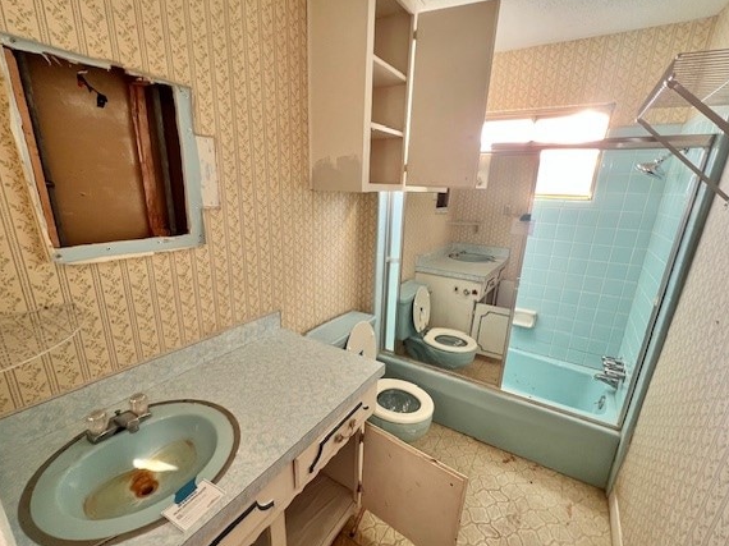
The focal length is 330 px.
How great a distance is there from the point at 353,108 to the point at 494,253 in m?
1.96

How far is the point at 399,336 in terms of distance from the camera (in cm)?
234

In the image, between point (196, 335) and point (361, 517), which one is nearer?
point (196, 335)

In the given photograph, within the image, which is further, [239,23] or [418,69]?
[418,69]

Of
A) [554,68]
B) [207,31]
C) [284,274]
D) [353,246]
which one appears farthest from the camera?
[554,68]

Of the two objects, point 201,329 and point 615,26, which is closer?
point 201,329

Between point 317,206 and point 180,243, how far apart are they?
2.14 feet

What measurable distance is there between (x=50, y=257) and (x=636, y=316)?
285 cm

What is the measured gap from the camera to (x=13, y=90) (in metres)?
0.69

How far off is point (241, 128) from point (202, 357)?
795 mm

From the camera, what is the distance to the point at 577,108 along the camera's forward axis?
2.16 m

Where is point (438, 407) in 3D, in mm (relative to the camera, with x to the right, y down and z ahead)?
(467, 857, 2055)

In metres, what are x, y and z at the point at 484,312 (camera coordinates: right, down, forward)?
(0.88, 0.30, 2.40)

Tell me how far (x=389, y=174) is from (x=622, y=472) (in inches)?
70.7

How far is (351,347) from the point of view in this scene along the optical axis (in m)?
1.70

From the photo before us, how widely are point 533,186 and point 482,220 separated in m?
0.98

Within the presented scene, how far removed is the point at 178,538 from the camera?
0.58 metres

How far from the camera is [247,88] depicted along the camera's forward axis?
1123 millimetres

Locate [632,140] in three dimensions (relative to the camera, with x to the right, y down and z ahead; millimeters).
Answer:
(1184, -585, 1469)

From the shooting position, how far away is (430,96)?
1531 mm

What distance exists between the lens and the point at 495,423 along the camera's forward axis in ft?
6.15

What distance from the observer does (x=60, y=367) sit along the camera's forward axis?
0.82 metres

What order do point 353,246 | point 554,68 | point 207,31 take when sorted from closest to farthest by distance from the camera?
point 207,31, point 353,246, point 554,68
